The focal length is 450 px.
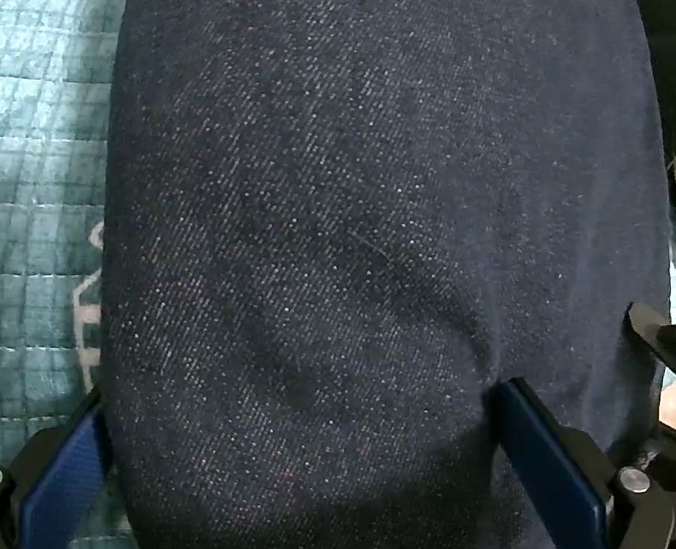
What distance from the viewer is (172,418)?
77 millimetres

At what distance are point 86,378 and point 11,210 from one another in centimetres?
4.5

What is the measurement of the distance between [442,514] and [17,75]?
15.5 centimetres

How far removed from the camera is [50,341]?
0.088 meters

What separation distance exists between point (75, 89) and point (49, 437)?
85 mm

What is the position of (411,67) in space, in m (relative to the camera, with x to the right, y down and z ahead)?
(0.018, -0.050, 0.101)

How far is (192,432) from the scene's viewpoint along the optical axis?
0.254 feet

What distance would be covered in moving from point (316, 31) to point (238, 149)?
0.033 m

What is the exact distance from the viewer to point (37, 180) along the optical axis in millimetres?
90

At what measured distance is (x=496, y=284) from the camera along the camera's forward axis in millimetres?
118

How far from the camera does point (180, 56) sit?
8.0 cm

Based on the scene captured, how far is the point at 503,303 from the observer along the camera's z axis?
0.400ft

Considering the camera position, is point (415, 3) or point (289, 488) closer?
point (289, 488)

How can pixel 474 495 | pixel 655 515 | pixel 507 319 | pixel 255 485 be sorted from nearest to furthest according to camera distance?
pixel 655 515 < pixel 255 485 < pixel 474 495 < pixel 507 319

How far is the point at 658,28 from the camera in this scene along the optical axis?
0.821 feet

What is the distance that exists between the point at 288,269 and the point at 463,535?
0.082 meters

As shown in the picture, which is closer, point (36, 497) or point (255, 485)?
point (36, 497)

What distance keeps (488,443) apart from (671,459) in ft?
0.547

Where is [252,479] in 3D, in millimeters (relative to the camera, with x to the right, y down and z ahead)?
(-16, 40, 80)

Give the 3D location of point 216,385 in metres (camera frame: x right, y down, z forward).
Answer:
(-0.022, 0.021, 0.080)

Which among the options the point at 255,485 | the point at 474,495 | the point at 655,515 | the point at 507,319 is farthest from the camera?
the point at 507,319

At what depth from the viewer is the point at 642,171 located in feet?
0.583

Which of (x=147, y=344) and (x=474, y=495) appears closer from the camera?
(x=147, y=344)
